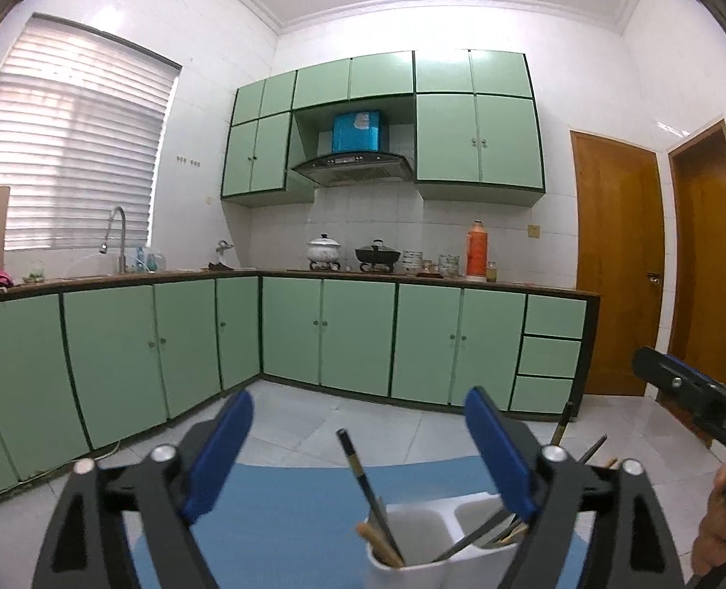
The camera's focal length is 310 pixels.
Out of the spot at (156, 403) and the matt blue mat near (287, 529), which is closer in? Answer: the matt blue mat near (287, 529)
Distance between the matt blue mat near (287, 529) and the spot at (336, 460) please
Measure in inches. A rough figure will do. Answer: 40in
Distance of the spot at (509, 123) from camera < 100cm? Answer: no
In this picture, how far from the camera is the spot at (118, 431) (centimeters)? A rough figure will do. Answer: 97cm
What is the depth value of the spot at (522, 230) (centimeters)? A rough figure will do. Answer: 198cm
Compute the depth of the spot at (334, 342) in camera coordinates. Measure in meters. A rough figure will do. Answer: 1.91m
